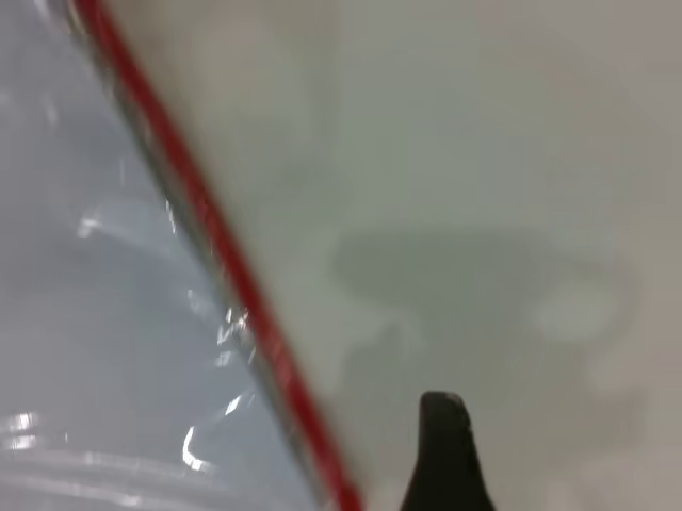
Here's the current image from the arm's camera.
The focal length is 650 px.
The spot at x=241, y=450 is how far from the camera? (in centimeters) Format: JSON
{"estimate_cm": 27.9}

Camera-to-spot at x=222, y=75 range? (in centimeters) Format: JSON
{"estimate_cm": 27.3}

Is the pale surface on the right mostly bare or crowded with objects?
It is mostly bare, with only shadows and a dark tip at the bottom.

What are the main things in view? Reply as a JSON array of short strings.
["clear shiny plastic", "red strip", "pale surface", "dark gripper tip", "shadow"]

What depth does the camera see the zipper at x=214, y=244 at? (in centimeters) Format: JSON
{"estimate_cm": 27.6}

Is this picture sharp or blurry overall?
It is blurry overall, with soft edges throughout.

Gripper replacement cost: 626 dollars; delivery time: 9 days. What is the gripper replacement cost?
626 dollars

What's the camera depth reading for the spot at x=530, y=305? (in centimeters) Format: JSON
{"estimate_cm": 28.5}

